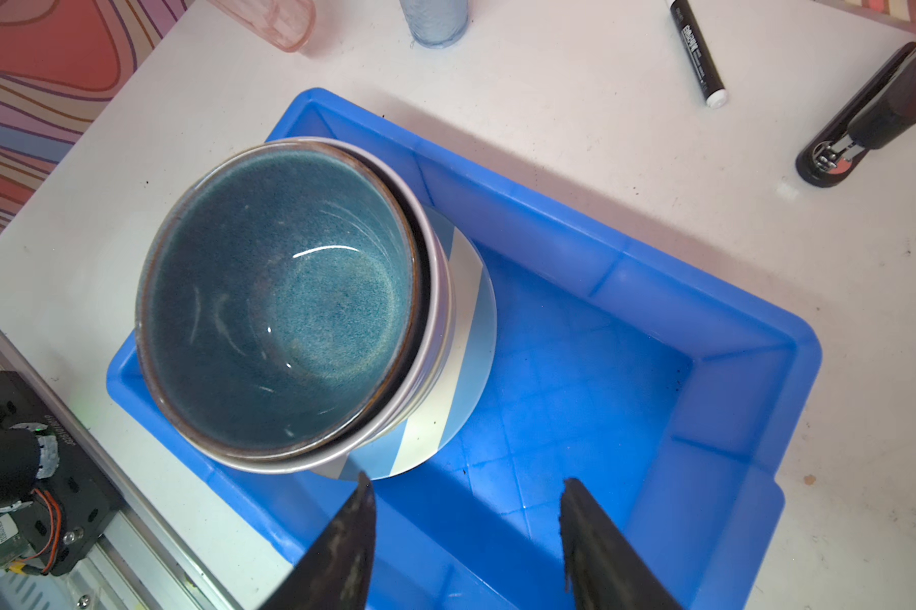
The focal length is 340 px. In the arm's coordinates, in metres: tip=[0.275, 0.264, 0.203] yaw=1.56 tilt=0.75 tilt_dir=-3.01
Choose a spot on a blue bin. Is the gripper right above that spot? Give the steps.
Blue bin: at (653, 377)
Where the gripper would land: (497, 437)
Gap right in the image ≈ 0.123 m
Gap up in the image ≈ 0.041 m
Image right, in the arm's axes = (cos(yaw), sin(yaw)) = (cos(1.56), sin(1.56)) = (0.011, 1.000)
Image up, in the arm's axes = (-sin(yaw), cos(yaw)) = (-1.000, 0.011)
Move = gap right · image right + gap up · image up = 0.123 · (0.011, 1.000) + 0.041 · (-1.000, 0.011) = (-0.040, 0.123) m
Target = tip + move = (0.275, 0.264) + (-0.040, 0.123) = (0.235, 0.387) m
Length of the move = √((-0.040)² + 0.123²) = 0.129 m
Lined up (within 0.02 m)? 0.129 ≥ 0.02, so no
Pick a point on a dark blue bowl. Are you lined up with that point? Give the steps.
Dark blue bowl: at (280, 312)
Where the gripper would land: (497, 437)
Gap right in the image ≈ -0.132 m
Gap up in the image ≈ 0.078 m
Image right, in the arm's axes = (cos(yaw), sin(yaw)) = (cos(1.56), sin(1.56)) = (0.011, 1.000)
Image up, in the arm's axes = (-sin(yaw), cos(yaw)) = (-1.000, 0.011)
Move = gap right · image right + gap up · image up = -0.132 · (0.011, 1.000) + 0.078 · (-1.000, 0.011) = (-0.079, -0.131) m
Target = tip + move = (0.275, 0.264) + (-0.079, -0.131) = (0.196, 0.133) m
Length of the move = √((-0.079)² + (-0.131)²) = 0.153 m
Lined up (within 0.02 m)? 0.153 ≥ 0.02, so no
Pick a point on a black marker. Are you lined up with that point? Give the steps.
Black marker: at (710, 83)
Where the gripper would land: (497, 437)
Gap right in the image ≈ 0.200 m
Gap up in the image ≈ 0.281 m
Image right, in the arm's axes = (cos(yaw), sin(yaw)) = (cos(1.56), sin(1.56)) = (0.011, 1.000)
Image up, in the arm's axes = (-sin(yaw), cos(yaw)) = (-1.000, 0.011)
Move = gap right · image right + gap up · image up = 0.200 · (0.011, 1.000) + 0.281 · (-1.000, 0.011) = (-0.279, 0.203) m
Target = tip + move = (0.275, 0.264) + (-0.279, 0.203) = (-0.004, 0.467) m
Length of the move = √((-0.279)² + 0.203²) = 0.345 m
Lined up (within 0.02 m)? 0.345 ≥ 0.02, so no
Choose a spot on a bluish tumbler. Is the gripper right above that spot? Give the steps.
Bluish tumbler: at (432, 24)
Where the gripper would land: (497, 437)
Gap right in the image ≈ -0.052 m
Gap up in the image ≈ 0.372 m
Image right, in the arm's axes = (cos(yaw), sin(yaw)) = (cos(1.56), sin(1.56)) = (0.011, 1.000)
Image up, in the arm's axes = (-sin(yaw), cos(yaw)) = (-1.000, 0.011)
Move = gap right · image right + gap up · image up = -0.052 · (0.011, 1.000) + 0.372 · (-1.000, 0.011) = (-0.373, -0.048) m
Target = tip + move = (0.275, 0.264) + (-0.373, -0.048) = (-0.098, 0.216) m
Length of the move = √((-0.373)² + (-0.048)²) = 0.376 m
Lined up (within 0.02 m)? 0.376 ≥ 0.02, so no
